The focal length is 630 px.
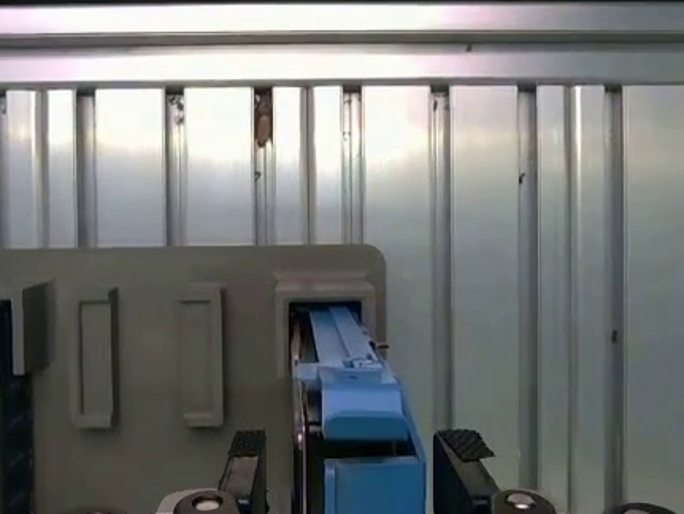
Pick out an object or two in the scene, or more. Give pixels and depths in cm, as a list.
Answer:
- straight rail (316, 24): 27.7 cm

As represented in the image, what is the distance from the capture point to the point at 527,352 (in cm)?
29.7

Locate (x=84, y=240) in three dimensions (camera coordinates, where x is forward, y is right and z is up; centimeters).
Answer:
(28.0, -11.7, 0.8)

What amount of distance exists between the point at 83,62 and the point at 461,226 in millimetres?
187

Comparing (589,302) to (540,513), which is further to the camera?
(589,302)

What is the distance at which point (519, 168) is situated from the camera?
0.958ft

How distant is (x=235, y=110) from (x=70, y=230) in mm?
92

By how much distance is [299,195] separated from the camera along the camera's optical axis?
284 mm

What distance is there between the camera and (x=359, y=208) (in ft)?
0.94

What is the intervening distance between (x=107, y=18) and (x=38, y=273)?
0.12 m

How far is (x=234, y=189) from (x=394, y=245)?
77 millimetres

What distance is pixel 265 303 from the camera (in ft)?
0.91

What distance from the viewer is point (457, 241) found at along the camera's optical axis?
29.0cm

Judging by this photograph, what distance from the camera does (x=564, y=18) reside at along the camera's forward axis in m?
0.28

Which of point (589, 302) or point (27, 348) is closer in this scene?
point (27, 348)

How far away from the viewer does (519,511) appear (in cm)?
11.1

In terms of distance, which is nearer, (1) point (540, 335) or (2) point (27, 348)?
(2) point (27, 348)

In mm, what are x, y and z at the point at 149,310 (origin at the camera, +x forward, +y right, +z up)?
(274, -84, -23)
